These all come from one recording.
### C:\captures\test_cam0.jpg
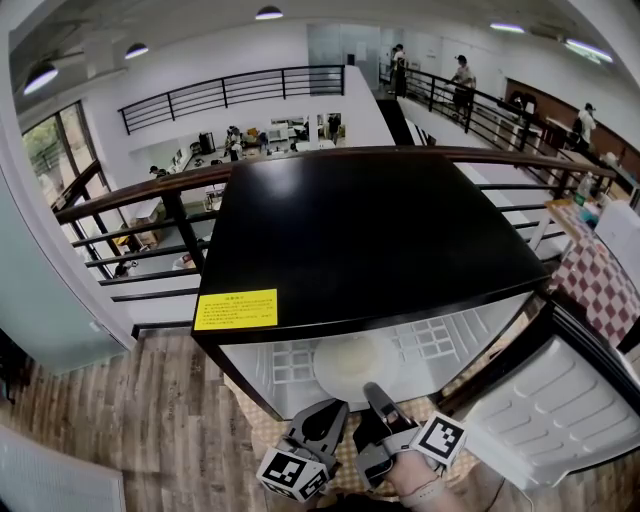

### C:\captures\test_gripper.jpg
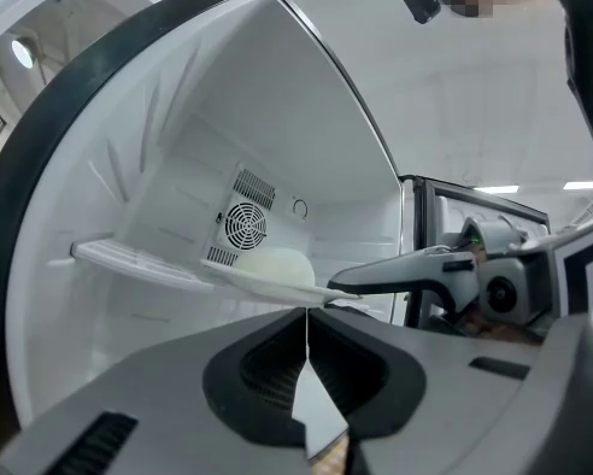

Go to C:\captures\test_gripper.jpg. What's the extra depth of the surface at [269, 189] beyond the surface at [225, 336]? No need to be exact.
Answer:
27 cm
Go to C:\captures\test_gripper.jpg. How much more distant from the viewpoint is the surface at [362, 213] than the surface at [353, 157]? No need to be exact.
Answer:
9 cm
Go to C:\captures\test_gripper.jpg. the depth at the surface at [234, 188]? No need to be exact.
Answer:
30 cm
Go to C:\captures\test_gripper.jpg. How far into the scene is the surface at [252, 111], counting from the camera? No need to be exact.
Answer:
22 cm
